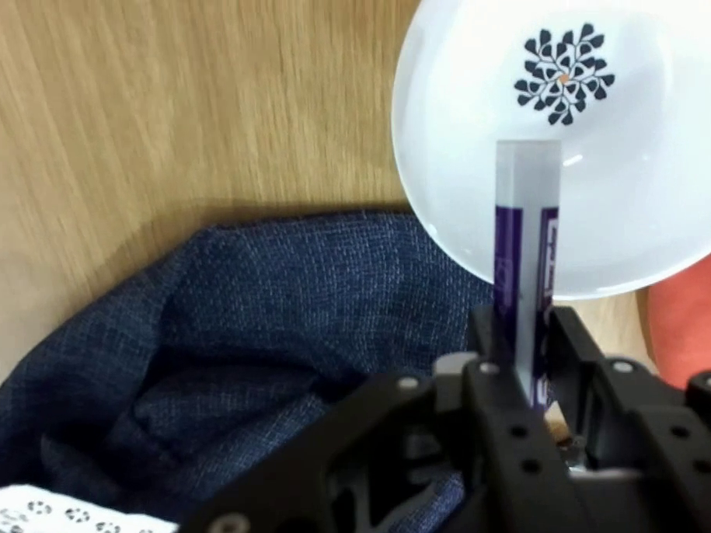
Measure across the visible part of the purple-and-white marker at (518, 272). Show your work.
Actual size ≈ 1.6 cm
Opposite edges: (494, 272), (554, 273)
Apparent size = sqrt((554 - 494)^2 + (273 - 272)^2) = 60 px
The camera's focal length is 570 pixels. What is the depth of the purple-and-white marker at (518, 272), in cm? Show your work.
Distance from the camera = focal length * actual size / apparent size = 570 * 1.6 / 60 = 15.2 cm
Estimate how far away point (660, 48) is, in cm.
23.4
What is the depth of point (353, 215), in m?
0.275
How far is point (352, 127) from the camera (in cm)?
25.8
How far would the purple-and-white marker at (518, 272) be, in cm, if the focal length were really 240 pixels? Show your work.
Distance from the camera = focal length * actual size / apparent size = 240 * 1.6 / 60 = 6.4 cm
